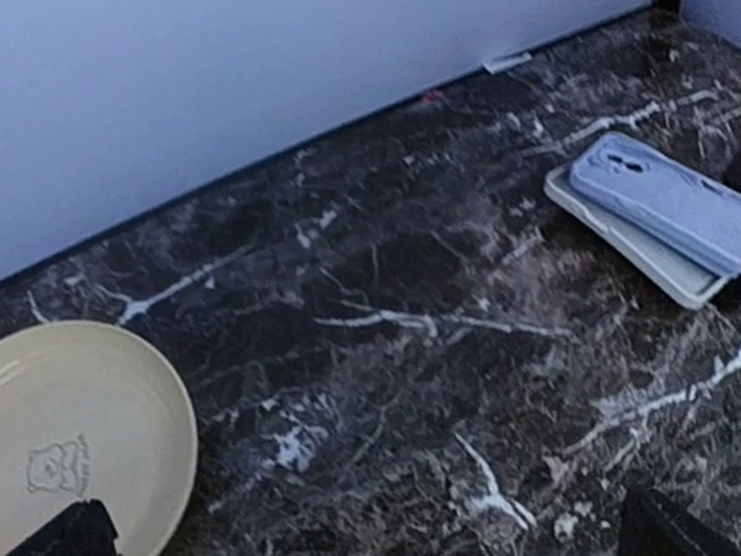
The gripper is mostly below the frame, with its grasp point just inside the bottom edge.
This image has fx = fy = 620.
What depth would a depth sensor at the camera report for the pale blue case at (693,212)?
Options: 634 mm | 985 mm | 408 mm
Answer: 408 mm
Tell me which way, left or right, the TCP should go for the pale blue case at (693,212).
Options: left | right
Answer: right
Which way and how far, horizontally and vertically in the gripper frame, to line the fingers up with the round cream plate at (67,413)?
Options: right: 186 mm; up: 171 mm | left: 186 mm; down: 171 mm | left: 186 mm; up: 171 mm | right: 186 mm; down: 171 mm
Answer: left: 186 mm; down: 171 mm
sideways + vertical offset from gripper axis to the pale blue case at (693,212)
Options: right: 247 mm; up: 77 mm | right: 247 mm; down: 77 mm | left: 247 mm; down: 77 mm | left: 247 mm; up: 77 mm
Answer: right: 247 mm; down: 77 mm
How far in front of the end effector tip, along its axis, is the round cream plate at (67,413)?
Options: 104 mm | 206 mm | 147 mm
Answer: 206 mm
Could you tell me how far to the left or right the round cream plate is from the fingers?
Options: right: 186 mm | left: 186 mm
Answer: left: 186 mm
